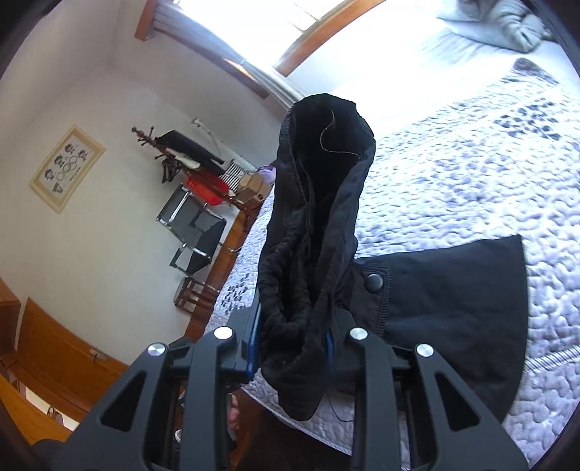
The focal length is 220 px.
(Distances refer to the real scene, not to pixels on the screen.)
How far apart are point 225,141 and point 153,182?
1068mm

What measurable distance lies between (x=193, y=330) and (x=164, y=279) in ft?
2.079

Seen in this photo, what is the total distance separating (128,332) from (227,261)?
1.396 m

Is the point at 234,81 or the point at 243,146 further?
the point at 243,146

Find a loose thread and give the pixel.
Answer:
(320, 141)

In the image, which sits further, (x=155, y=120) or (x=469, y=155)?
(x=155, y=120)

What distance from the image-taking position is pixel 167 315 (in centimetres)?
198.4

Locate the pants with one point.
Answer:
(315, 224)

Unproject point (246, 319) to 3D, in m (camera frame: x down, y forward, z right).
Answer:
(0.035, 0.091, -0.019)

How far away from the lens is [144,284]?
1891mm

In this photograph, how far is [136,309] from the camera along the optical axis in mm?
1781

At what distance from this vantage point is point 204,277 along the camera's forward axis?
7.106 feet

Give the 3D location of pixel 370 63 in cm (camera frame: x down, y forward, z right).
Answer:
(-146.3, 134.3, 66.2)

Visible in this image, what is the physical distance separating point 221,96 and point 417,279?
263.8 centimetres

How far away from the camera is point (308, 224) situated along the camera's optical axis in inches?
4.52

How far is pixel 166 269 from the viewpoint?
2063mm

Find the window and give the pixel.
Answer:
[253, 33]

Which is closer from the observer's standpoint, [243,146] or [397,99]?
[397,99]

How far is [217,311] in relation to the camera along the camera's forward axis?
2.626 ft

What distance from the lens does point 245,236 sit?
2.655 metres
